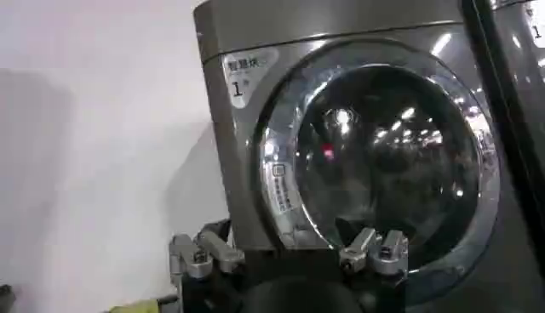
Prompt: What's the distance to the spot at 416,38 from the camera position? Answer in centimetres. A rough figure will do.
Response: 67

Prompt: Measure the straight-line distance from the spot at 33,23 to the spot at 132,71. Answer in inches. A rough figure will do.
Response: 20

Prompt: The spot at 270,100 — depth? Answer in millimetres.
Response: 601

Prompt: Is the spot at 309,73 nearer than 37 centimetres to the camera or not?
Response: No

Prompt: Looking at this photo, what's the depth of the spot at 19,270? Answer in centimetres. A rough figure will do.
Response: 118

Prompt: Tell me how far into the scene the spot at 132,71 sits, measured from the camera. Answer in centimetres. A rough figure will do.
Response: 141

